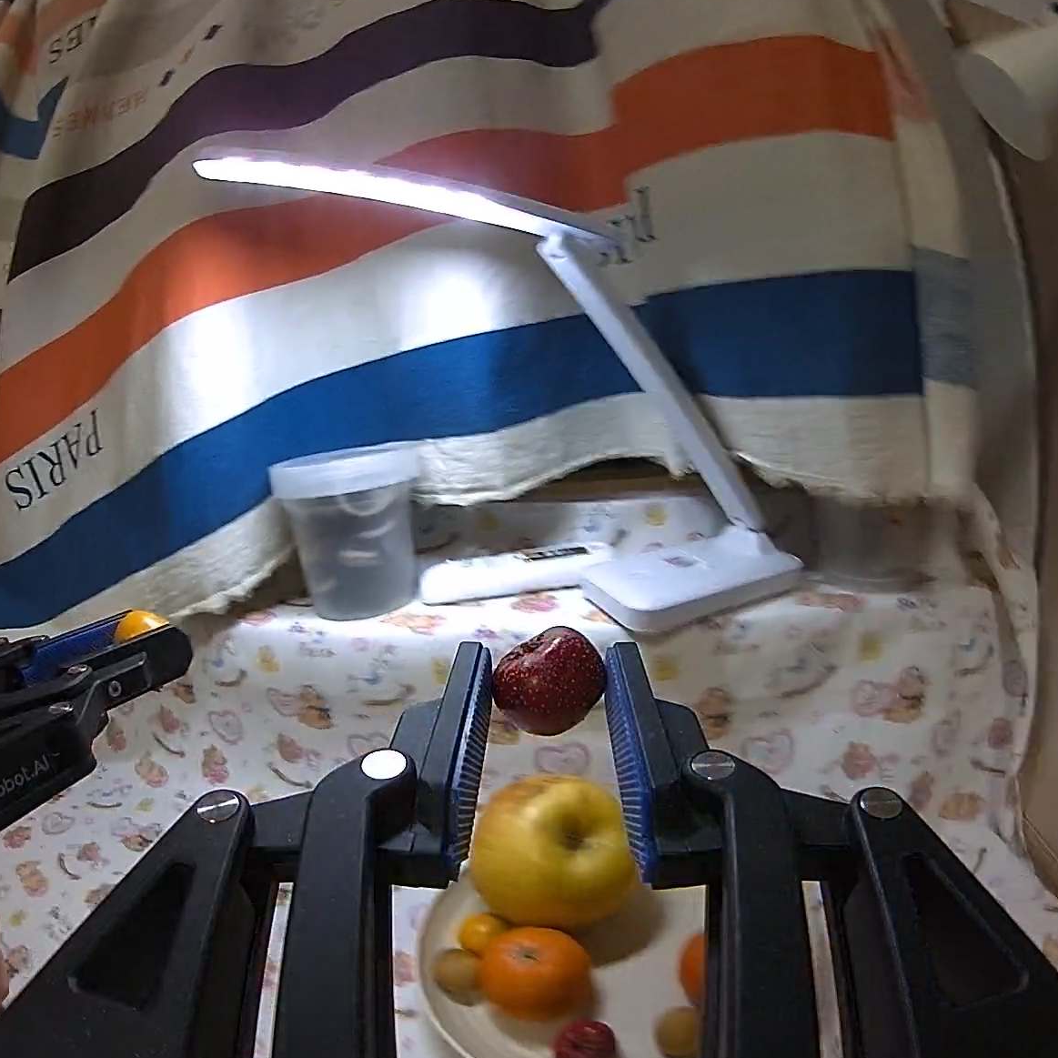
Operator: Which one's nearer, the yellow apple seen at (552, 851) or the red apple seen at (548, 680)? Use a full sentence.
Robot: Between the yellow apple seen at (552, 851) and the red apple seen at (548, 680), the one more in the foreground is the red apple.
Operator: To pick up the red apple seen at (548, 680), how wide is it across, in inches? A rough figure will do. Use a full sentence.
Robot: A grasp on the red apple seen at (548, 680) requires a jaw opening of about 1 inch.
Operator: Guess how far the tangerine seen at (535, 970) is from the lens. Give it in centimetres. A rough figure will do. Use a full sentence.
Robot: Measured from the camera, the tangerine seen at (535, 970) is 18 centimetres away.
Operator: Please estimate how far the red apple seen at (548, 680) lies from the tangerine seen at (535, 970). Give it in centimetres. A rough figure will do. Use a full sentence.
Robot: As the crow flies, the red apple seen at (548, 680) to the tangerine seen at (535, 970) is 17 centimetres.
